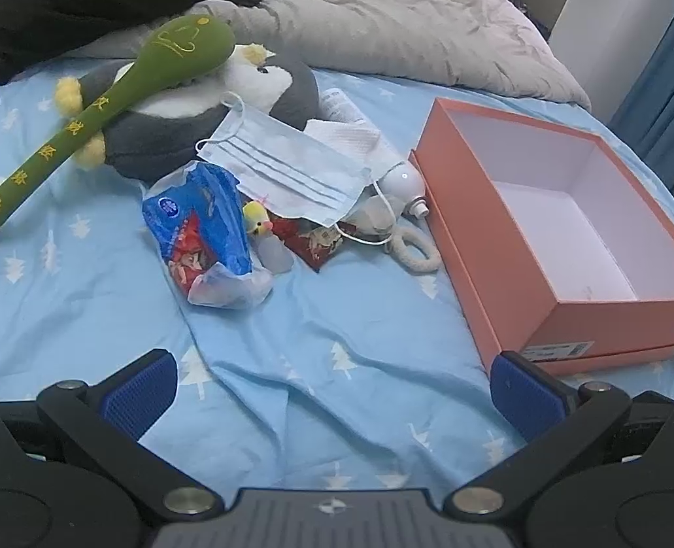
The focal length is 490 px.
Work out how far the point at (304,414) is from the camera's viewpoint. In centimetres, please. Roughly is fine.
38 centimetres

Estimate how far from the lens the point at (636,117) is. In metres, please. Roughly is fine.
2.19 metres

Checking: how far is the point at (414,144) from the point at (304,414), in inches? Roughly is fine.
19 inches

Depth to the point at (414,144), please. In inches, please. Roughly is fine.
28 inches

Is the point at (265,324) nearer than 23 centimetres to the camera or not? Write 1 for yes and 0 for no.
0

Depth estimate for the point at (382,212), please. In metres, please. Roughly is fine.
0.51 metres

